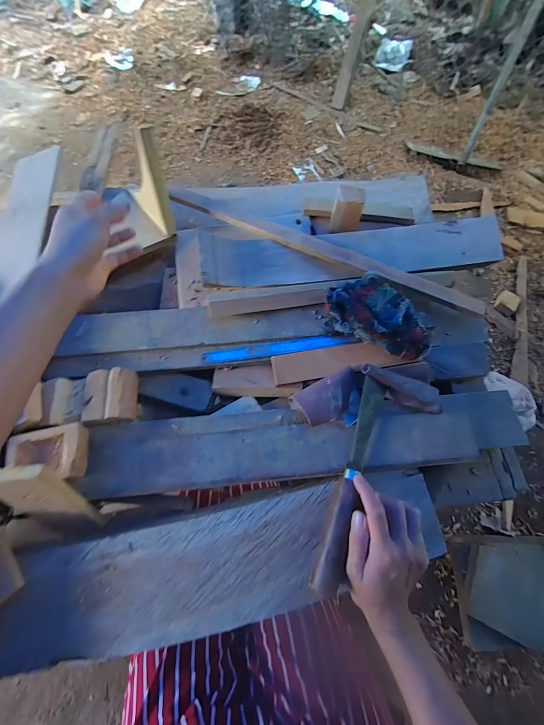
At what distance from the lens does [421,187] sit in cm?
63.3

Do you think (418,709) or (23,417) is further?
(23,417)

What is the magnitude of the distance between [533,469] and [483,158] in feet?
5.326

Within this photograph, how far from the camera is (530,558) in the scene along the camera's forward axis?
0.832m

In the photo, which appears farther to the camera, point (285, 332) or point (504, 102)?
point (504, 102)

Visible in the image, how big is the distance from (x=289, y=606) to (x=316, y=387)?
0.260m

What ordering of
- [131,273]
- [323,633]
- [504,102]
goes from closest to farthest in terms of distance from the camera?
[323,633] < [131,273] < [504,102]

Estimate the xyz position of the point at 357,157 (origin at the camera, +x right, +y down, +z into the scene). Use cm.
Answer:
(45.7, -108.9, 158.4)

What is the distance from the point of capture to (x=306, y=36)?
1876 millimetres

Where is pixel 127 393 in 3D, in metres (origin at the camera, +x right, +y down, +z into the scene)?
(-0.202, 0.044, 0.416)

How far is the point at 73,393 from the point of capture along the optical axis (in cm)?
41.9

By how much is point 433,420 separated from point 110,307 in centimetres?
56.6

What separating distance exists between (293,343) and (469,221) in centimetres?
36.7

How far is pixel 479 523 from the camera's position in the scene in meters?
0.989

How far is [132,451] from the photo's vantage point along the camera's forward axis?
0.383m

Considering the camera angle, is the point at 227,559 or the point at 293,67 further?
the point at 293,67

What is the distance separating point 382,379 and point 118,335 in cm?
38.9

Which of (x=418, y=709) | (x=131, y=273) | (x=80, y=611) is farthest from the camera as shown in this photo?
(x=131, y=273)

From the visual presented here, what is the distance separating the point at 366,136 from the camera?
1.622m

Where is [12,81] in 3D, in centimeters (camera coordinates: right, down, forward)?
(-155.6, -169.0, 178.9)

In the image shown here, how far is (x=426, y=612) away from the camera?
2.954ft

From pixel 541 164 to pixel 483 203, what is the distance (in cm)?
43.9

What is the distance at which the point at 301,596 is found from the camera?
345mm
